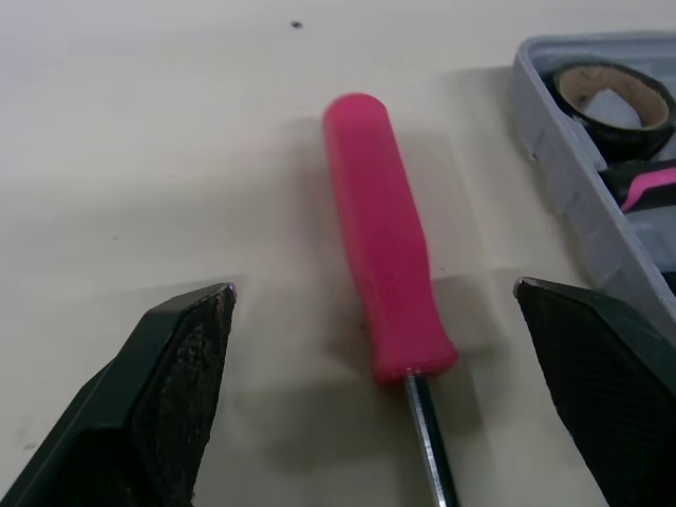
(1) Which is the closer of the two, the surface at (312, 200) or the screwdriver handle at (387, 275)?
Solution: the screwdriver handle at (387, 275)
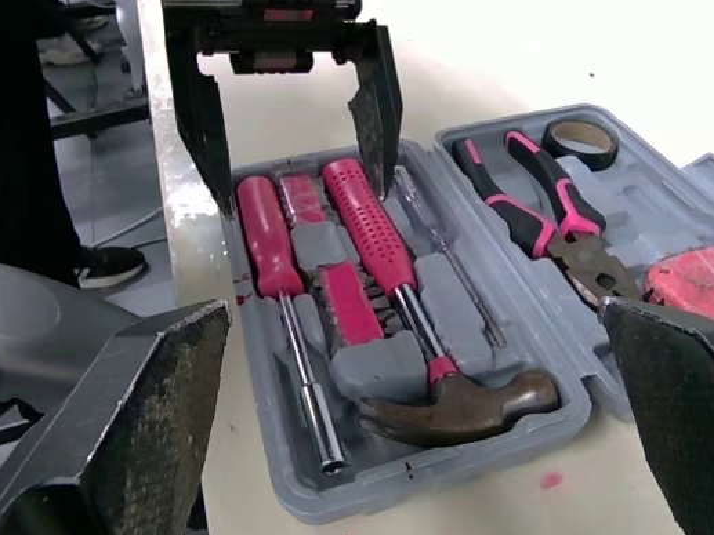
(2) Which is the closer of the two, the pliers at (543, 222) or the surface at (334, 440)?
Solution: the surface at (334, 440)
